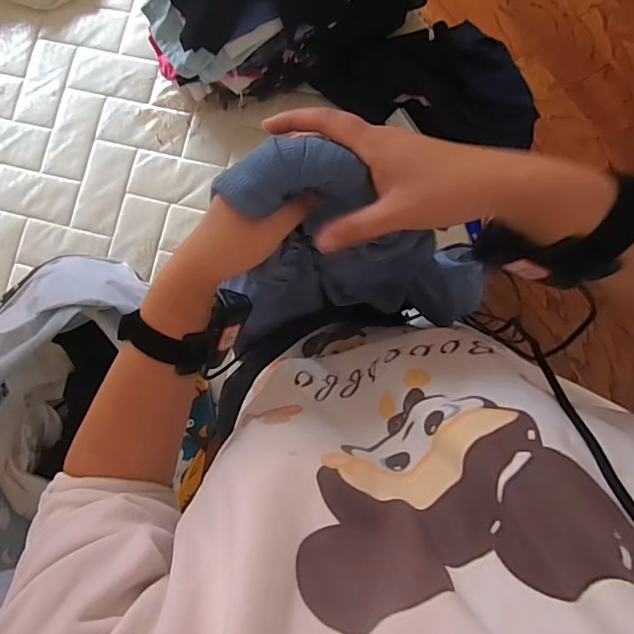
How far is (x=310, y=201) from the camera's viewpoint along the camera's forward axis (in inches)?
13.88

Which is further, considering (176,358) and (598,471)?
(176,358)

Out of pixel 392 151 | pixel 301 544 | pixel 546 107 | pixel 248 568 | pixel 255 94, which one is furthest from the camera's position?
pixel 546 107

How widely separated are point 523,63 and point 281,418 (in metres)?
1.59

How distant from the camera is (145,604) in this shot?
24.9cm

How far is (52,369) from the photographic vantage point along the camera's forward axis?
835 millimetres

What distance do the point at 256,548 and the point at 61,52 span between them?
1.11m

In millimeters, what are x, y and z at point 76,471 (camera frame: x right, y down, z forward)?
(-191, 119, 358)

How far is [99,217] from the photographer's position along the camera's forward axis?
923 mm

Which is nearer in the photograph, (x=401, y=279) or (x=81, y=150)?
(x=401, y=279)

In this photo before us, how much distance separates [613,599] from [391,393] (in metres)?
0.19

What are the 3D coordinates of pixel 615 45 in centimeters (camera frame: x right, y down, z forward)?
(92.5, -86.8, 149.4)

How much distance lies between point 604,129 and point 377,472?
163.0 centimetres

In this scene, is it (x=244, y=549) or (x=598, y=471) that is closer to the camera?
(x=244, y=549)

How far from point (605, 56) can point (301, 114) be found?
5.398ft

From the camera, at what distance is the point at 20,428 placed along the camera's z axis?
0.79 m

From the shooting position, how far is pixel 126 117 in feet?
3.01

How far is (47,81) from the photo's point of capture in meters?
0.89

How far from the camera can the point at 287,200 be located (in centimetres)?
33.0

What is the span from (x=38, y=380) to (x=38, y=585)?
2.230 feet

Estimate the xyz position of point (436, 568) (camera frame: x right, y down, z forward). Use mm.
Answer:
(52, 115, 255)

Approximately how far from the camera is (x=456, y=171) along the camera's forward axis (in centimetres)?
29.1

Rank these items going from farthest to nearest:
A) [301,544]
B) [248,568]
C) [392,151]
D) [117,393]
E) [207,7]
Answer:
[207,7], [117,393], [392,151], [301,544], [248,568]
